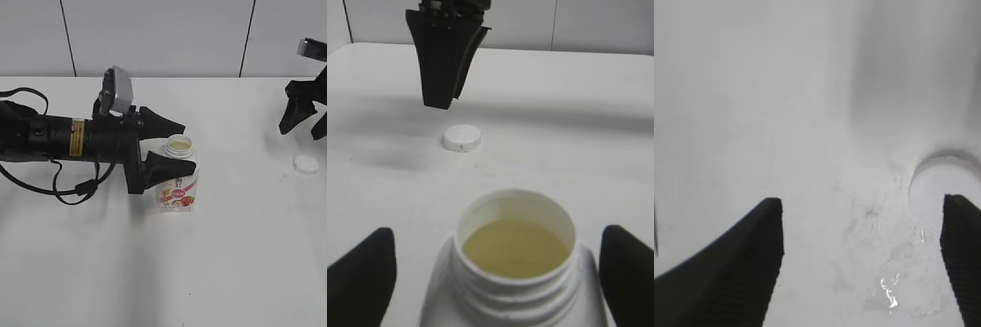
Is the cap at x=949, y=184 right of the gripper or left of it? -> right
